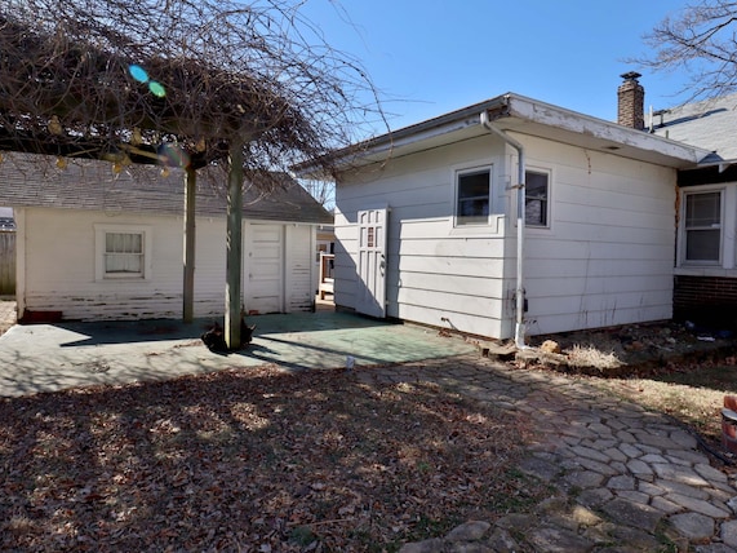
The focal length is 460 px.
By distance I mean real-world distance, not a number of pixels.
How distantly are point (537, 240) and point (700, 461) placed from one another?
3.82 m

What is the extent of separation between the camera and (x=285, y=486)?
2675mm

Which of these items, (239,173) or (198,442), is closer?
(198,442)

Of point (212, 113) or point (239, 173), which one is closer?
point (212, 113)

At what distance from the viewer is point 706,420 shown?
13.2ft

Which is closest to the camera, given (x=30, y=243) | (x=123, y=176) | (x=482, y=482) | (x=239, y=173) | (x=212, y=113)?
(x=482, y=482)

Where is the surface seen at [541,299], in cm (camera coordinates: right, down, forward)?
(250, 33, 670)

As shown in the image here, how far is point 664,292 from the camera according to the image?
27.9ft

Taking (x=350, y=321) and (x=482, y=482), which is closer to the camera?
(x=482, y=482)

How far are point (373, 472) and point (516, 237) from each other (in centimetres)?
434

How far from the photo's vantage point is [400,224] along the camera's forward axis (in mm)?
8170

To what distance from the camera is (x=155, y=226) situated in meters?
8.95

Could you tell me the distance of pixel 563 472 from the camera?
298cm

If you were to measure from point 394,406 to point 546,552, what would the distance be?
2.01 m

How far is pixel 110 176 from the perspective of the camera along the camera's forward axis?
920 centimetres

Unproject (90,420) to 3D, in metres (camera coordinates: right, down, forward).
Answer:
(-2.13, 1.10, 3.52)

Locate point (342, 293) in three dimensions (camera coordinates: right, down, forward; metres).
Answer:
(-0.55, 0.37, 9.83)

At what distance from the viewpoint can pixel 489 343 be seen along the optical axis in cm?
653

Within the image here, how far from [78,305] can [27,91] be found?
5.74m

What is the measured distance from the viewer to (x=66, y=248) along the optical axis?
827cm

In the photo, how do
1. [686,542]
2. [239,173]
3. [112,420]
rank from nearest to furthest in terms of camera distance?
[686,542] < [112,420] < [239,173]

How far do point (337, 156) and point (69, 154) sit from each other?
10.3 feet

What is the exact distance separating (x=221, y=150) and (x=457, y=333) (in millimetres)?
4300
